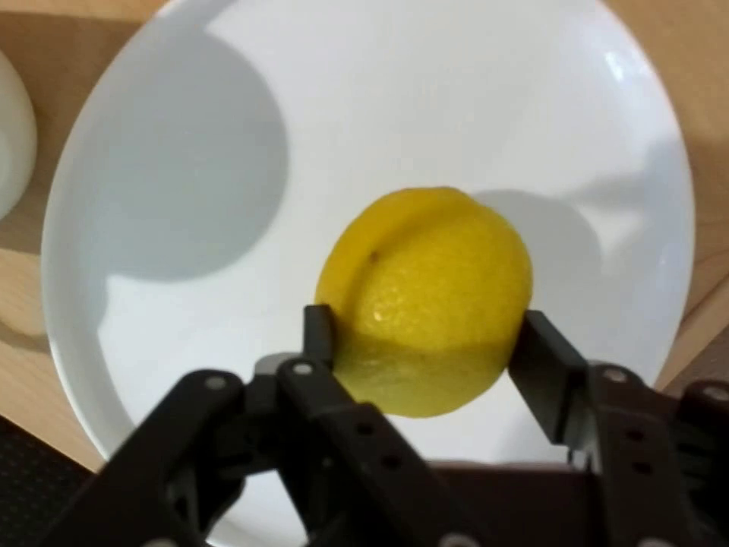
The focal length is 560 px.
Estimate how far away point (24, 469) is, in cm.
100.6
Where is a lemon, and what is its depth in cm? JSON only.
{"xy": [427, 273], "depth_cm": 15.0}
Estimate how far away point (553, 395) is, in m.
0.140
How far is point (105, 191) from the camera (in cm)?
20.0
